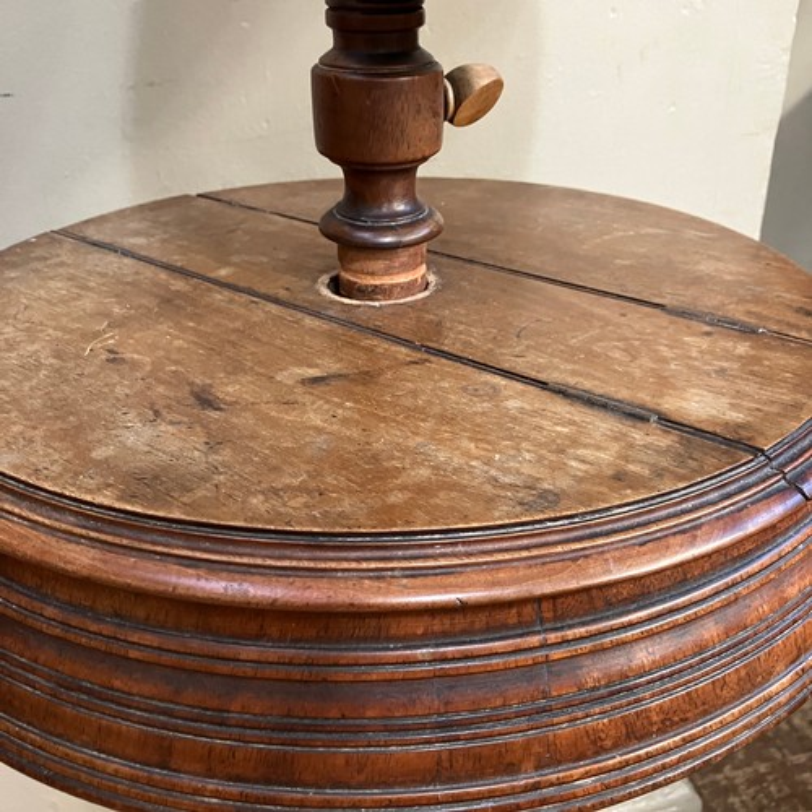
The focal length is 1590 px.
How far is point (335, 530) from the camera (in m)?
0.546
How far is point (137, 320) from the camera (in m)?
0.707
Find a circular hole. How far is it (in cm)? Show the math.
Location: (335, 296)
Endpoints: (319, 291), (436, 289)
Span in pixels = sqrt((436 - 319)**2 + (291 - 289)**2) = 117 px
Real span ~ 5.6 cm
Depth = focal length * real span / span in pixels = 1590 * 5.6 / 117 = 76.1 cm
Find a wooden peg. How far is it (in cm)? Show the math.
Location: (471, 93)
Endpoints: (449, 122), (492, 67)
Span in pixels = sqrt((492 - 449)**2 + (122 - 67)**2) = 70 px
Real span ~ 3.2 cm
Depth = focal length * real span / span in pixels = 1590 * 3.2 / 70 = 72.7 cm
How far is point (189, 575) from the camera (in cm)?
54.1
